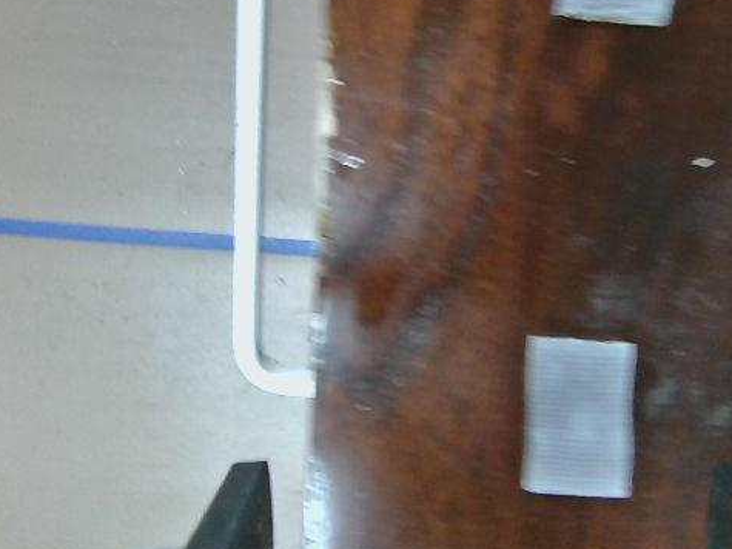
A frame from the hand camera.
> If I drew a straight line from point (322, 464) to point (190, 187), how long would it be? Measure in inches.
9.6
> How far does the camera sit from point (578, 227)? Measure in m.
0.215
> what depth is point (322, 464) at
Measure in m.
0.235
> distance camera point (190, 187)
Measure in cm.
43.3
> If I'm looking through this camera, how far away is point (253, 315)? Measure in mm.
445
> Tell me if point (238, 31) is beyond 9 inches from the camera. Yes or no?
Yes.
